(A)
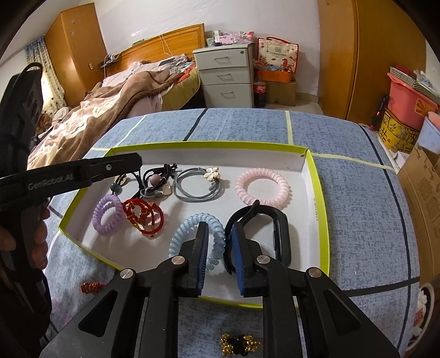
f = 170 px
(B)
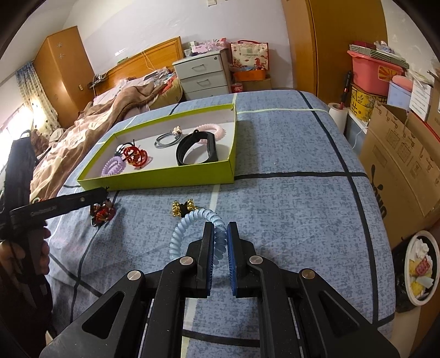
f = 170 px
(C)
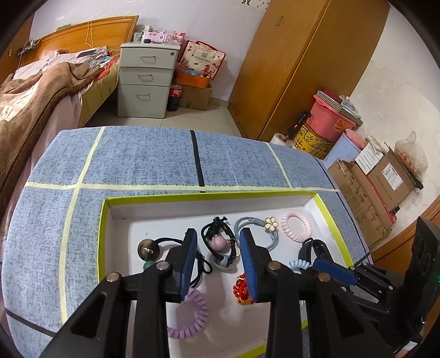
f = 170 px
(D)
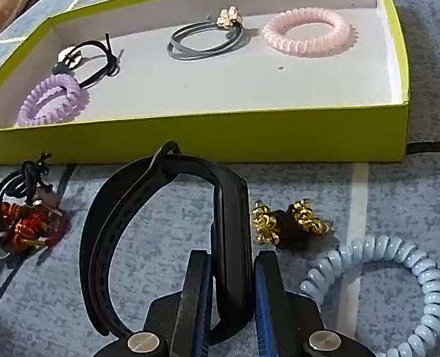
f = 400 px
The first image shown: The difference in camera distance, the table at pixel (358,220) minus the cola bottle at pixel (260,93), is -110.1 cm.
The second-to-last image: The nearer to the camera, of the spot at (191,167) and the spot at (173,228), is the spot at (173,228).
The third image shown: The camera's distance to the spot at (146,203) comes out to 14.5 cm.
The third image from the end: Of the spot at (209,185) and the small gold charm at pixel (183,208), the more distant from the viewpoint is the spot at (209,185).
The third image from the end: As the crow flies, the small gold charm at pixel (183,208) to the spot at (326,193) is 14.7 cm.
